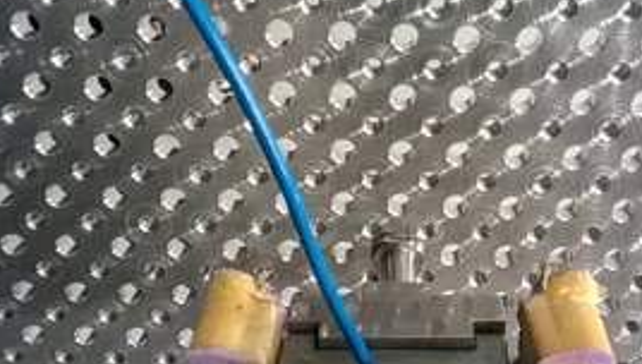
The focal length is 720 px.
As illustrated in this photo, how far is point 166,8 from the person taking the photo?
0.233 meters

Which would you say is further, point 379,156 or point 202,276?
point 202,276

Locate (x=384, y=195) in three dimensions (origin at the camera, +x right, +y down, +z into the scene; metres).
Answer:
(0.022, 0.005, 0.252)

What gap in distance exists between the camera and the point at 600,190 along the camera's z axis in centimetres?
24.5

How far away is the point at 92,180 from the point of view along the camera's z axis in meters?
0.261

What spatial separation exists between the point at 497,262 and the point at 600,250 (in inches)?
1.47

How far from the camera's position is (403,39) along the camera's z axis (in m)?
0.229

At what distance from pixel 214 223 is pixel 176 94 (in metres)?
0.049

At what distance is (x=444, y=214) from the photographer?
25.3 cm

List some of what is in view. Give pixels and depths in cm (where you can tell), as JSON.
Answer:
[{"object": "dark connector", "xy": [408, 341]}, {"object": "small round stud", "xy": [398, 252], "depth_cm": 25.4}]

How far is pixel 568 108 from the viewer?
233mm

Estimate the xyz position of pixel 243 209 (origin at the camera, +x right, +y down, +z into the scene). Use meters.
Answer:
(-0.027, 0.010, 0.259)

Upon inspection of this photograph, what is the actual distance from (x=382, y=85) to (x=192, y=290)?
0.108 m

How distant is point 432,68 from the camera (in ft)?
0.763

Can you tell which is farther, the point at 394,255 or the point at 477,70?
the point at 394,255

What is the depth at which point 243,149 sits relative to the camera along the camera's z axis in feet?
0.821

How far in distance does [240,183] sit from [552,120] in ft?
0.358
